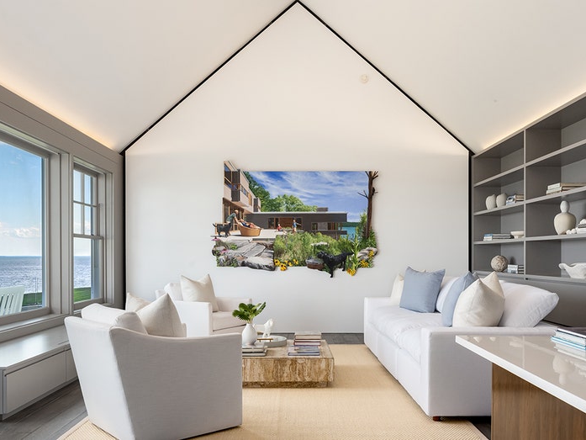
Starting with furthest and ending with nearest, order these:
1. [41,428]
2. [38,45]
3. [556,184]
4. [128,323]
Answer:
[556,184], [38,45], [41,428], [128,323]

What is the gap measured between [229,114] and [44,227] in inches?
109

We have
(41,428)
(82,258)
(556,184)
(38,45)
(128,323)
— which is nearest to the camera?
(128,323)

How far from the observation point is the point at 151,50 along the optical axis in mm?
5529

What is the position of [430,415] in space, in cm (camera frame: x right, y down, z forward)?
(87, 124, 350)

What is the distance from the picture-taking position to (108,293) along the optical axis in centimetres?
691

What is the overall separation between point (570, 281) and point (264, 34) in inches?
181

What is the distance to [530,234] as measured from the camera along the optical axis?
5562 mm

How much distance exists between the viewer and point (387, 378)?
15.4 ft

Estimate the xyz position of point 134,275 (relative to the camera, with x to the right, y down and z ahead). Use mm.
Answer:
(-2089, 730, 7231)

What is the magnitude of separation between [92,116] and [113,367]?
3.83m

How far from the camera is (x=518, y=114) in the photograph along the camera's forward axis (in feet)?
18.5

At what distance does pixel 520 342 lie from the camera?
83.4 inches

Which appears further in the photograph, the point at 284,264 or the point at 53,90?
the point at 284,264

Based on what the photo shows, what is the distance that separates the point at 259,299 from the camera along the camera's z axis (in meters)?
7.18

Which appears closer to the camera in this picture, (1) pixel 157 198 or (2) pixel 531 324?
(2) pixel 531 324

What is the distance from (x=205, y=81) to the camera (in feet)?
23.7

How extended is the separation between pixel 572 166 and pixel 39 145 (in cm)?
512

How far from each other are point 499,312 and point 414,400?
87cm

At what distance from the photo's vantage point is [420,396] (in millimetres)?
3638

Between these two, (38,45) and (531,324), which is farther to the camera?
(38,45)

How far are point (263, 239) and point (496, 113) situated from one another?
3188mm

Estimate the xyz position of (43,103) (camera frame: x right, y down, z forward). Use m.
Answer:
(-2.32, -1.08, 5.10)
